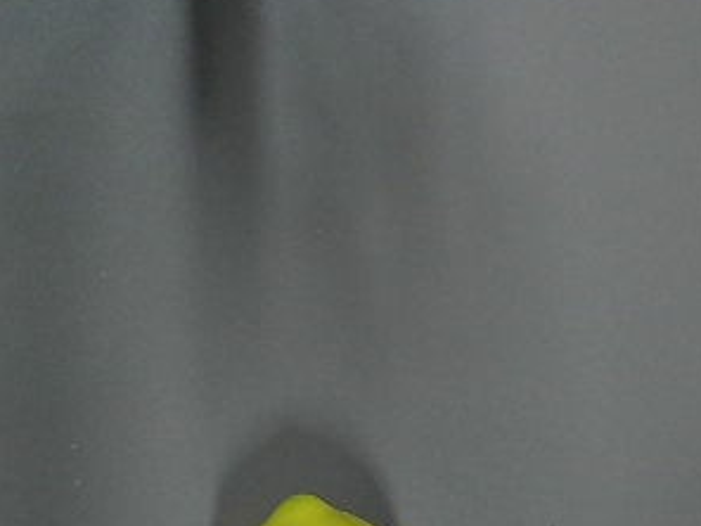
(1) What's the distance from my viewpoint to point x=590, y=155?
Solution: about 392 mm
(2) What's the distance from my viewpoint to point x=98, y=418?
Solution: about 364 mm
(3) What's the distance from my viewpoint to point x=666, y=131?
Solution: about 396 mm
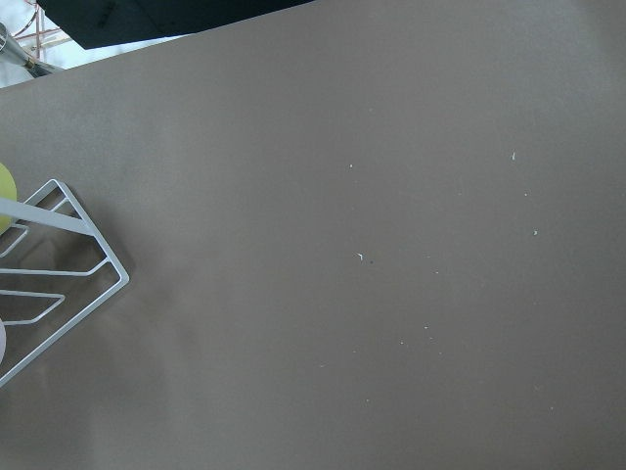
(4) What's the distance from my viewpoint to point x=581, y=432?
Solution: about 374 mm
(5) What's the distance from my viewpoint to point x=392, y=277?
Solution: about 410 mm
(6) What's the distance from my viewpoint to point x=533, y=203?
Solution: about 403 mm
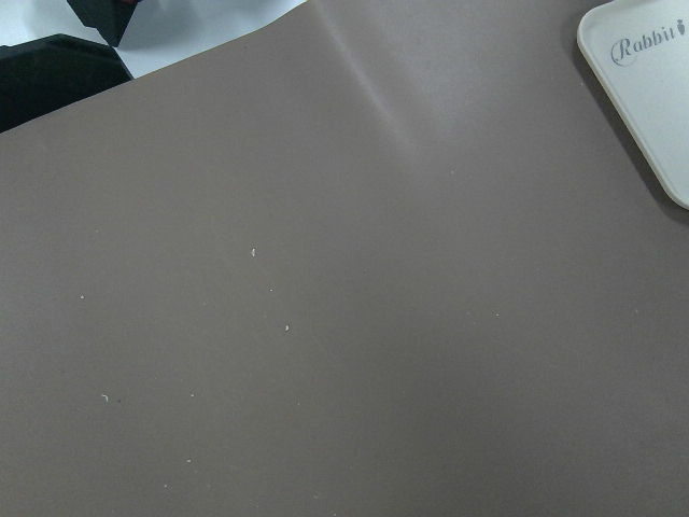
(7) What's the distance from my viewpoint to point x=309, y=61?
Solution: about 475 mm
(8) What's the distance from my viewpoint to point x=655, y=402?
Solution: about 406 mm
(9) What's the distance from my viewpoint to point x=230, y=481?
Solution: about 388 mm
